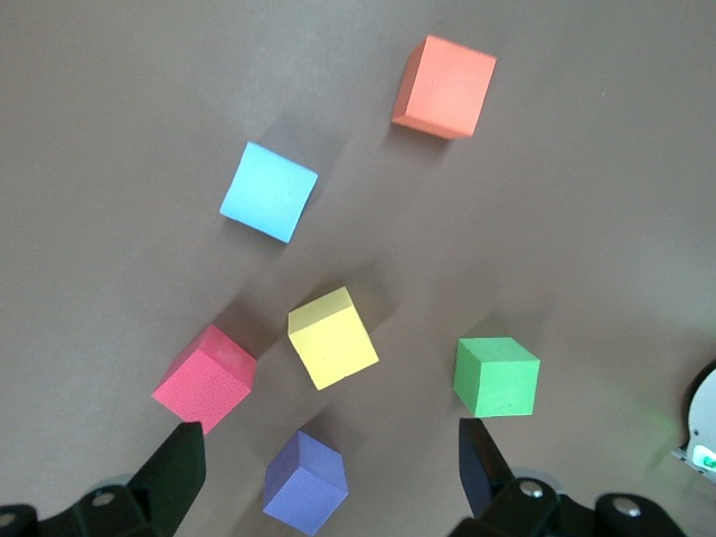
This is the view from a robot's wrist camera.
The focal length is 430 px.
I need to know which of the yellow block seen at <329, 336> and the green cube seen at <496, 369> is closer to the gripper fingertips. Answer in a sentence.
My pick is the yellow block.
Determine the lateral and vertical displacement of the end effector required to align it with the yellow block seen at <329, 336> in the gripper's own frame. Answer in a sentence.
You'd move 14 millimetres left and 23 millimetres down.
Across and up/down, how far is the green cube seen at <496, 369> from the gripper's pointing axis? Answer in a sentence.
Move 143 millimetres right and 64 millimetres down.
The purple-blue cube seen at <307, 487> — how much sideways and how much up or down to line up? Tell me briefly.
About 38 millimetres left and 176 millimetres down.
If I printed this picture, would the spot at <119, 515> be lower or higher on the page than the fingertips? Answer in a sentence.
The spot at <119, 515> is lower in the picture.
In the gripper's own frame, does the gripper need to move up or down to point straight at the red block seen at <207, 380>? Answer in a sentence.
You'd move down.
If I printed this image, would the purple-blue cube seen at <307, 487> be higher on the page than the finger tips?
No.
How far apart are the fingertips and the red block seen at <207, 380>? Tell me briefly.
Estimated at 243 millimetres.
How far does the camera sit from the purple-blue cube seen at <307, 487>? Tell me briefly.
413 millimetres from the camera.
